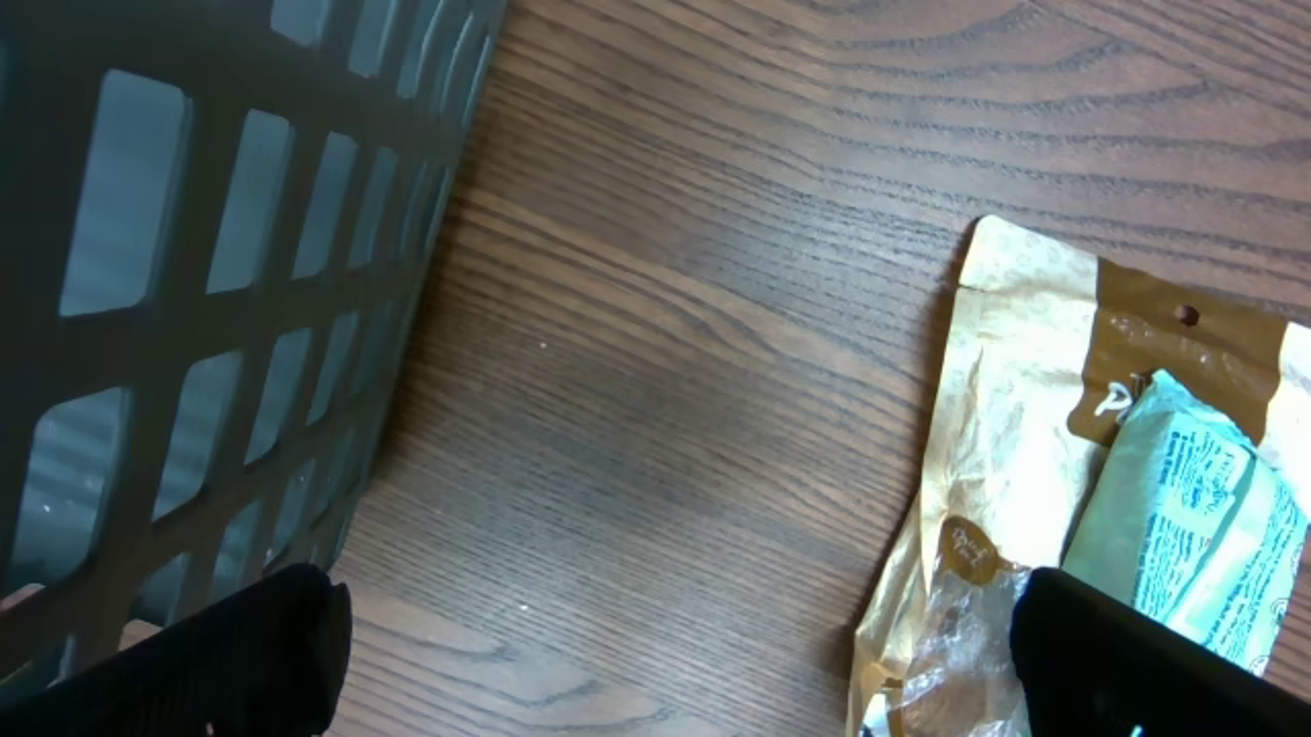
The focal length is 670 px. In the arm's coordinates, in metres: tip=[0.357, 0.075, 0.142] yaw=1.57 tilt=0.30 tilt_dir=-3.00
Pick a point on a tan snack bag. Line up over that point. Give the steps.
Tan snack bag: at (1072, 324)
Spot straight below the gripper: (674, 395)
Error right in the picture ≈ 0.129 m
Error up in the picture ≈ 0.029 m
Picture right, in the arm's axes = (cos(yaw), sin(yaw)) = (cos(1.57), sin(1.57)) = (0.001, 1.000)
Picture up, in the arm's axes = (-sin(yaw), cos(yaw)) = (-1.000, 0.001)
Move = error right × picture right + error up × picture up = 0.129 × (0.001, 1.000) + 0.029 × (-1.000, 0.001) = (-0.029, 0.129) m
Target = tip + move = (0.357, 0.075) + (-0.029, 0.129) = (0.328, 0.204) m
Length of the move = √((-0.029)² + 0.129²) = 0.132 m
Lined up before the move (within 0.02 m)? 0.132 ≥ 0.02, so no
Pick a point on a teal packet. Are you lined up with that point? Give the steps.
Teal packet: at (1185, 545)
Spot straight below the gripper: (674, 395)
Error right in the picture ≈ 0.151 m
Error up in the picture ≈ -0.033 m
Picture right, in the arm's axes = (cos(yaw), sin(yaw)) = (cos(1.57), sin(1.57)) = (0.001, 1.000)
Picture up, in the arm's axes = (-sin(yaw), cos(yaw)) = (-1.000, 0.001)
Move = error right × picture right + error up × picture up = 0.151 × (0.001, 1.000) + (-0.033) × (-1.000, 0.001) = (0.033, 0.151) m
Target = tip + move = (0.357, 0.075) + (0.033, 0.151) = (0.390, 0.226) m
Length of the move = √(0.033² + 0.151²) = 0.155 m
Lined up (within 0.02 m)? 0.155 ≥ 0.02, so no
